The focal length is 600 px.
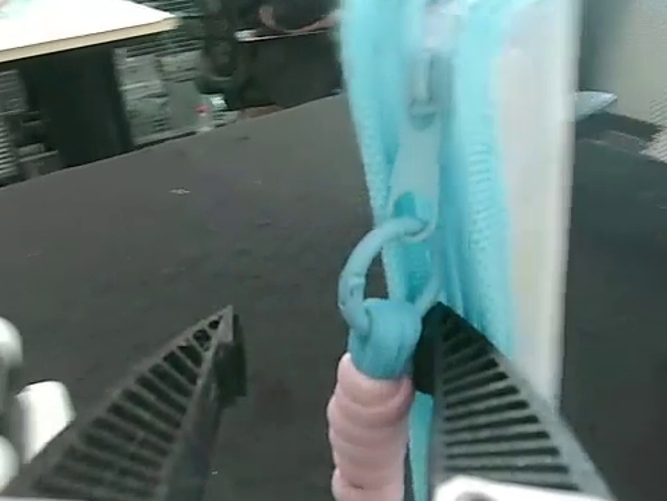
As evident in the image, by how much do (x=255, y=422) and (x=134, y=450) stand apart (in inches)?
7.92

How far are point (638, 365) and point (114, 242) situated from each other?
1.127ft

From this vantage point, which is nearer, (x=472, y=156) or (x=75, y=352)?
(x=472, y=156)

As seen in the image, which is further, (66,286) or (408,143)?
(66,286)

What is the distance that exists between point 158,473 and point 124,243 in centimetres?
37.5

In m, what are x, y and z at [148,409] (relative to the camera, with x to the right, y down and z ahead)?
(-0.031, 0.027, 0.101)

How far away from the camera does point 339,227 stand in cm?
42.9

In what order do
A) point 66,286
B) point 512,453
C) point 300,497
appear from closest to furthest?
point 512,453
point 300,497
point 66,286

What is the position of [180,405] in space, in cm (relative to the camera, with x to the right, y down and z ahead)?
(-2.6, 2.6, 10.3)

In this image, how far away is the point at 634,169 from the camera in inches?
17.66

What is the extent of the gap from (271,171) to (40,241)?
19.3cm

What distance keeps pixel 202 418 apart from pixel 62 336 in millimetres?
290

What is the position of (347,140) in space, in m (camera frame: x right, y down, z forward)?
(0.013, -0.101, 0.554)

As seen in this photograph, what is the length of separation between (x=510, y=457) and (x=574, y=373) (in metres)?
0.220

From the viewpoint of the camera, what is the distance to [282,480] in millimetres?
261

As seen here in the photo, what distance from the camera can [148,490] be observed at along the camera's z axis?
0.284ft

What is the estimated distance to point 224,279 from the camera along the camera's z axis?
0.389m

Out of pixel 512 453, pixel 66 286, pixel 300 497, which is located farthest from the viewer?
pixel 66 286

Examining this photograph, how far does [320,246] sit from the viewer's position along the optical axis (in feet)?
1.350

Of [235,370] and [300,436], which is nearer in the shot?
[235,370]

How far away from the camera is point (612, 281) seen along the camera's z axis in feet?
1.137

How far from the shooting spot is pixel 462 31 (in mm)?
107

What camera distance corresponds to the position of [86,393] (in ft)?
1.036
